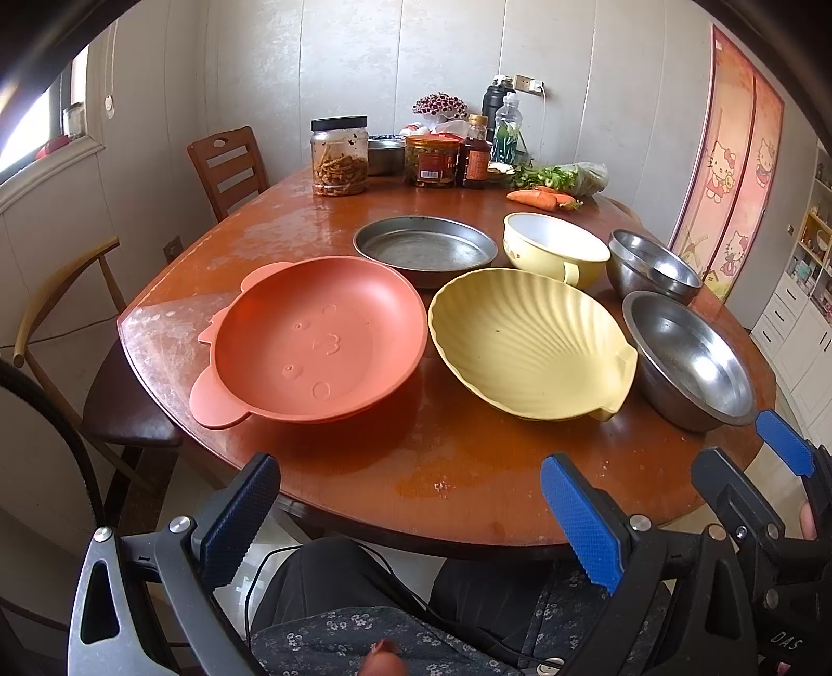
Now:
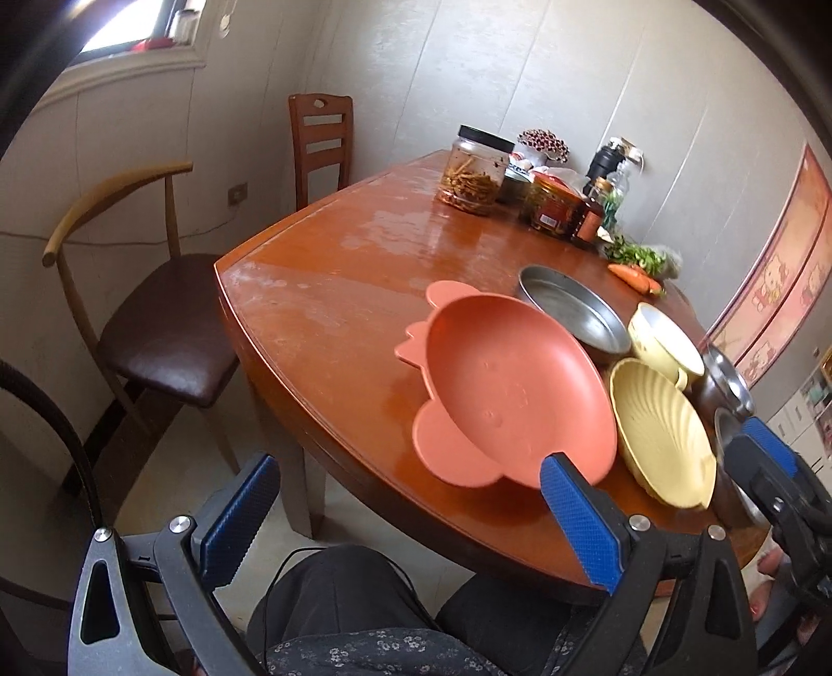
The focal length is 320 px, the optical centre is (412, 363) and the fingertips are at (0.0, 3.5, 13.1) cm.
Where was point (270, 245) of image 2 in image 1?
[155, 289]
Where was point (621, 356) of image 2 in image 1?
[471, 270]
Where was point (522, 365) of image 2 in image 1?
[338, 315]
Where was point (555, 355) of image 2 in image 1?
[371, 293]
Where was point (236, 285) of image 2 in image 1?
[127, 330]
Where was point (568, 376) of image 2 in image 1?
[383, 308]
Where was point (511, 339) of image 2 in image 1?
[328, 294]
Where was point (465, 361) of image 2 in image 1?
[278, 329]
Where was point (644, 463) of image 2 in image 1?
[507, 379]
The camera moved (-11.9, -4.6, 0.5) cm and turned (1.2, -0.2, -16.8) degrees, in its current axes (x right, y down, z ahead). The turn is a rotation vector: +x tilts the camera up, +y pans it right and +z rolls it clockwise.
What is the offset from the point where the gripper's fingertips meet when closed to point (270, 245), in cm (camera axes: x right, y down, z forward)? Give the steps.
Same point in image 1: (155, 289)
Lens distortion: too large to triangulate
Depth ≈ 26.2 cm
Right of the camera ≈ -13.3 cm
Down from the camera ≈ -11.0 cm
Offset = (right, down, depth) - fingertips = (-13.3, -11.0, 26.2) - (0.0, 3.5, 13.1) = (-13.3, -14.5, 13.1) cm
Between the fingers? no
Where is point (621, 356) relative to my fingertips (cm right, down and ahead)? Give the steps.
Same point in image 1: (471, 270)
Lens distortion: too large to triangulate
Depth ≈ 25.0 cm
Right of the camera ≈ 19.3 cm
Down from the camera ≈ -0.6 cm
Offset = (right, down, depth) - fingertips = (19.3, -0.6, 25.0) - (0.0, 3.5, 13.1) = (19.3, -4.1, 11.9) cm
Between the fingers? no
